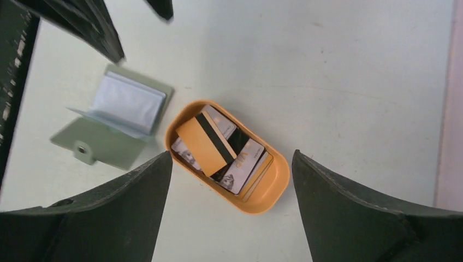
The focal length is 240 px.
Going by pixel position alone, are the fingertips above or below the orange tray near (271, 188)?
In the image, the fingertips are above the orange tray near (271, 188).
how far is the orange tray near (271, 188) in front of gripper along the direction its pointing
The orange tray near (271, 188): 3.4 inches.
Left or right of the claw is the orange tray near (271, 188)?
Easy: right.
